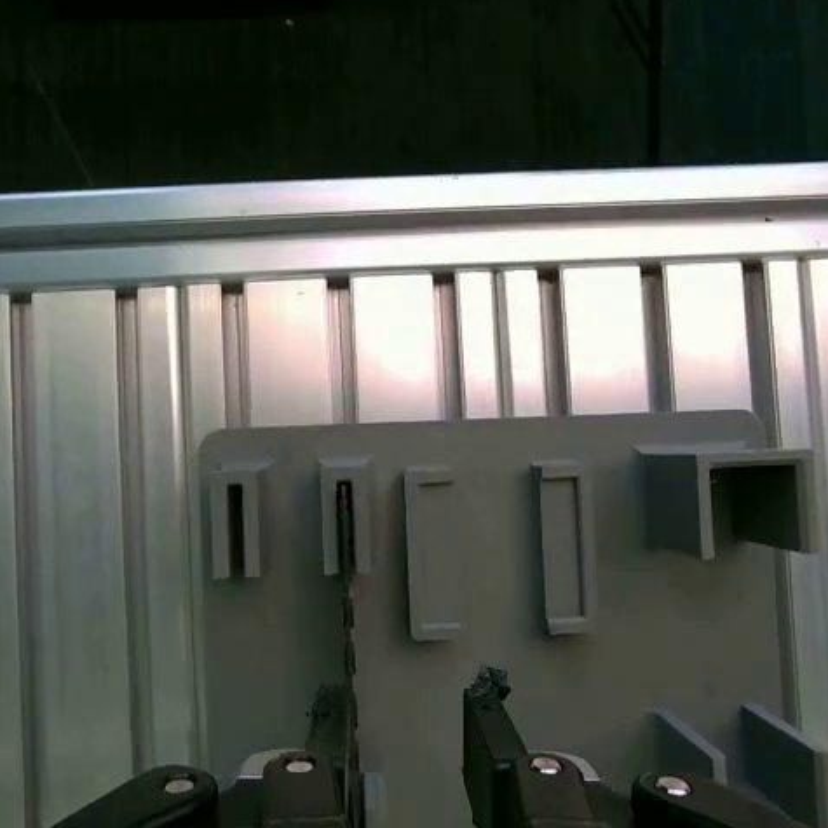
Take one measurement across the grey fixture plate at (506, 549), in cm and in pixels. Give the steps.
Physical size: about 20.8 cm
Edges: (207, 633), (777, 611)
Size in pixels = sqrt((777 - 207)^2 + (633 - 611)^2) = 570 px
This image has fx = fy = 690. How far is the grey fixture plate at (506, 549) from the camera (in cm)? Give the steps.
Distance = focal length * physical size / size in pixels = 690 * 20.8 / 570 = 25.2 cm
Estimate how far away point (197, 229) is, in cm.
26.0
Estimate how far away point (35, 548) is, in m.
0.25
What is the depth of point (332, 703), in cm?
14.7
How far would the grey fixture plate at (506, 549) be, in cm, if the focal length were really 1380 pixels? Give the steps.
Distance = focal length * physical size / size in pixels = 1380 * 20.8 / 570 = 50.4 cm
